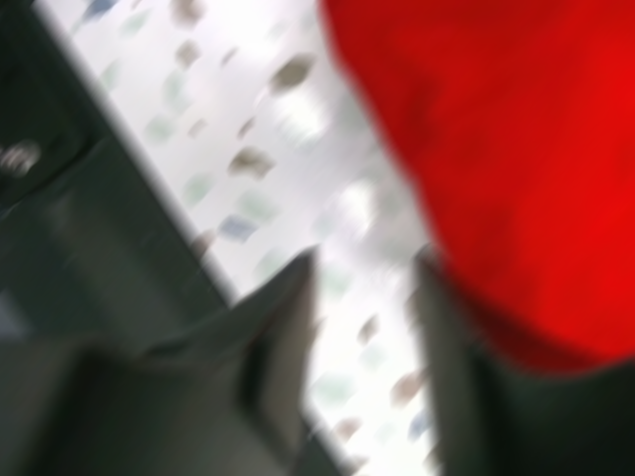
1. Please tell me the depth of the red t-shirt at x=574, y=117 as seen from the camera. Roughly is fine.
about 190 millimeters
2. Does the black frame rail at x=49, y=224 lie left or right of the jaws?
left
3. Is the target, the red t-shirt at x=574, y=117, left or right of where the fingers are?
right
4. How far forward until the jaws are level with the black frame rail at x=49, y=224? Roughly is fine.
about 68 millimeters
